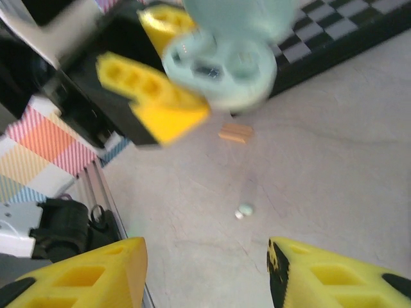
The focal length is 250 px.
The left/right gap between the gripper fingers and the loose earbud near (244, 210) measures 0.06 m right.
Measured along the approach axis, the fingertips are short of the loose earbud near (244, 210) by 0.23 m.
